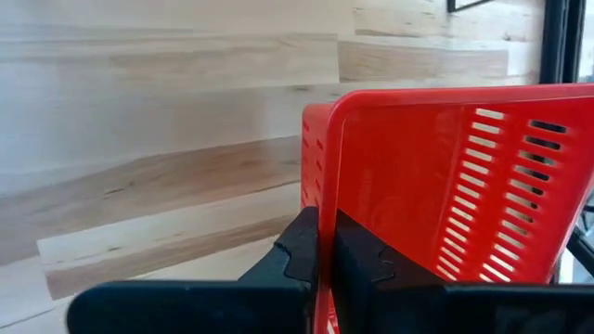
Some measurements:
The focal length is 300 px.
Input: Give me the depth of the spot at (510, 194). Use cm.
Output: 17.1 cm
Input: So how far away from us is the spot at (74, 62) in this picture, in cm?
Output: 19.3 cm
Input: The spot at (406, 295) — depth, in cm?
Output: 4.6 cm
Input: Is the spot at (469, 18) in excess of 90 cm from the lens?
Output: No
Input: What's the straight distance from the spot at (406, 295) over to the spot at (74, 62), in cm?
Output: 23.6 cm
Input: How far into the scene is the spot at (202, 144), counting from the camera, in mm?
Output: 238 mm
